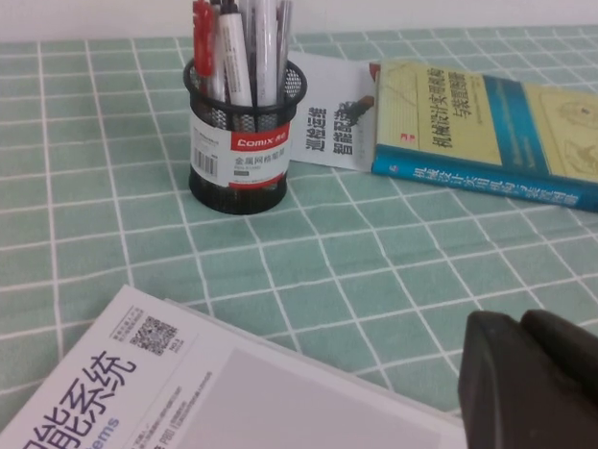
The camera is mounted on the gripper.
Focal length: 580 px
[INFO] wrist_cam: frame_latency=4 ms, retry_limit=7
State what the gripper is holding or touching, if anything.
Nothing

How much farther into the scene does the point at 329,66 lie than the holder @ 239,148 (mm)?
Approx. 253mm

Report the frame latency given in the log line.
The frame latency is 4 ms.

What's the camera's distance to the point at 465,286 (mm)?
Approx. 444mm

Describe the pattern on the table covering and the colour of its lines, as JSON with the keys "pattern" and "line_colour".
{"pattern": "grid", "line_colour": "white"}

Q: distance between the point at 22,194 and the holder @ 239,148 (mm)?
Approx. 177mm

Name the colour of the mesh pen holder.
Black

